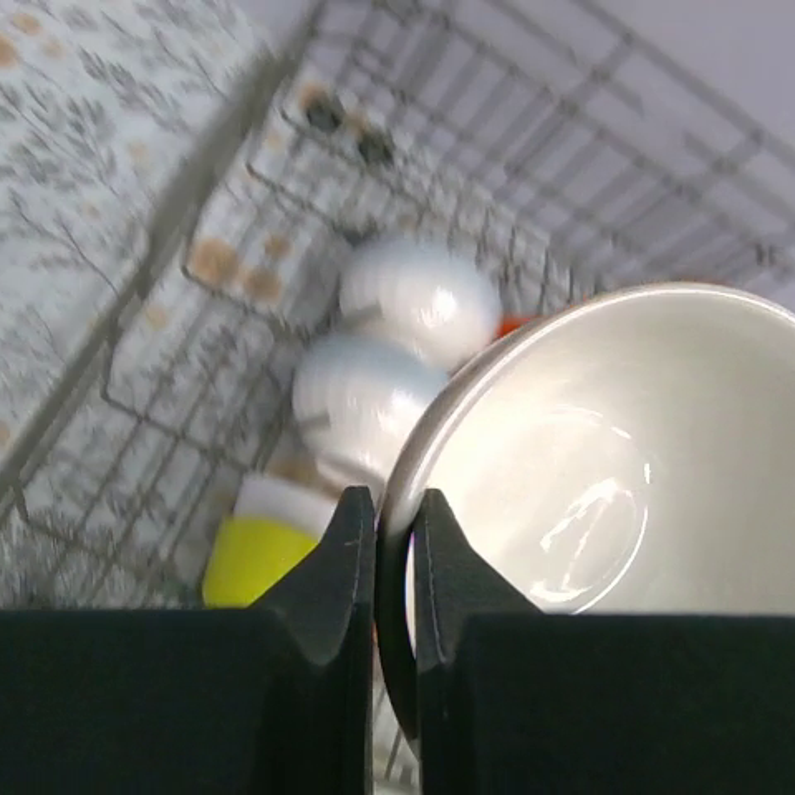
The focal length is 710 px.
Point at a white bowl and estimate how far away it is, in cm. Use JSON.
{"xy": [368, 388], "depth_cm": 42.2}
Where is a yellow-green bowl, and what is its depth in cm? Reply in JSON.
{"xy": [262, 547], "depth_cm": 37.6}
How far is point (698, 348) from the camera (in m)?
0.156
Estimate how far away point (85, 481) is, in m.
0.463
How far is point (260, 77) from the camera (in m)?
0.628
